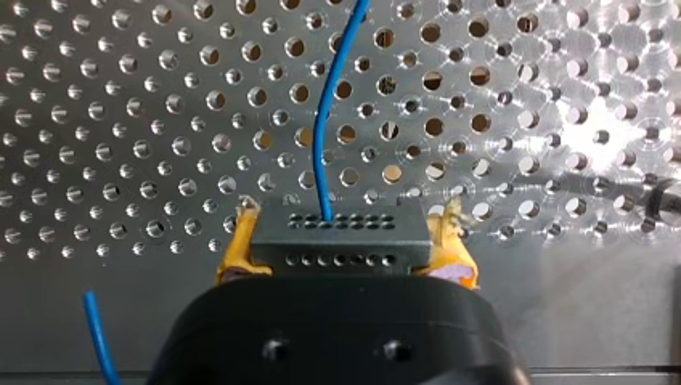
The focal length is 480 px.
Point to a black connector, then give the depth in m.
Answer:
(341, 241), 0.115 m

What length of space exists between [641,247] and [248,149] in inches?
7.27

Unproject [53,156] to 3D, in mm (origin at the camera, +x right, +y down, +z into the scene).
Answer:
(-143, -21, 242)

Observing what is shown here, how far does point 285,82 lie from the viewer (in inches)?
8.71

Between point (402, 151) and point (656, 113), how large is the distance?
108mm

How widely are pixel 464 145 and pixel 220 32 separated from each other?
123mm

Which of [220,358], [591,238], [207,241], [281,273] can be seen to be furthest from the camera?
[207,241]

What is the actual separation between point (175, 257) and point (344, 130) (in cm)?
10.8

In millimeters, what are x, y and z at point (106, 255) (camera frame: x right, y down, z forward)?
(-120, 30, 250)

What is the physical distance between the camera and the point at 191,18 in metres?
0.221

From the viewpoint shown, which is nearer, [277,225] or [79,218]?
[277,225]

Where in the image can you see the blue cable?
[322, 121]

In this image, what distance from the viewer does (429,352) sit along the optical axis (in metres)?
0.071

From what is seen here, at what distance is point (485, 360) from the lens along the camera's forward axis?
0.071m

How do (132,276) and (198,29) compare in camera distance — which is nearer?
(198,29)

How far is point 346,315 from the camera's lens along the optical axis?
0.258 feet

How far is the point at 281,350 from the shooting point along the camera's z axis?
0.074 metres

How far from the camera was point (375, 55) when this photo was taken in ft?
0.701

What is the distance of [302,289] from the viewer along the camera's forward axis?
8.4 cm
